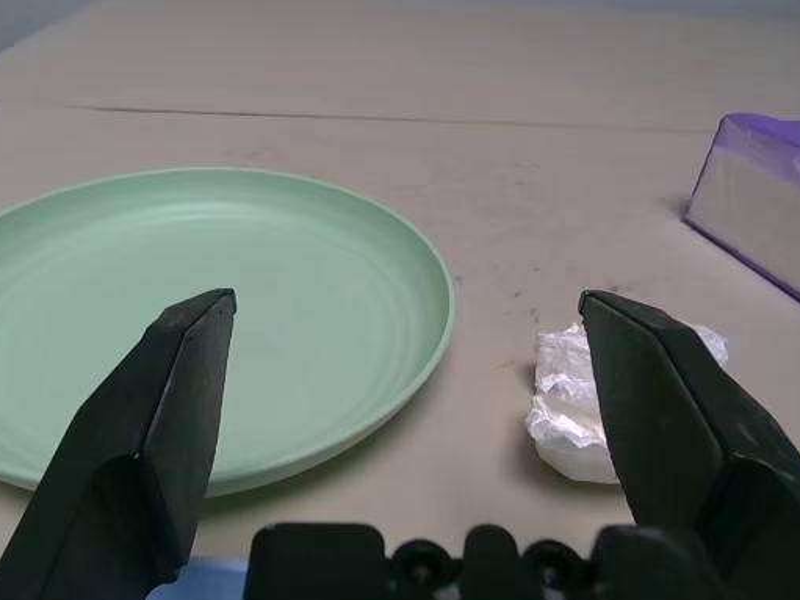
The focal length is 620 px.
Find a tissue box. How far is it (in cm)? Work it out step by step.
Position in the image: (780, 193)
Opposite edges: (775, 119), (775, 282)
Size in pixels = 282 − 119 = 163 px
True size ≈ 8.0 cm
Distance from the camera = focal length × true size / size in pixels = 620 × 8.0 / 163 = 30.4 cm
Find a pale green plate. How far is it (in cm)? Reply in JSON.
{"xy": [11, 326], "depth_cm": 22.7}
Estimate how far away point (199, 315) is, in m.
0.10
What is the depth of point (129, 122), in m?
0.45
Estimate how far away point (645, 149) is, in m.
0.46
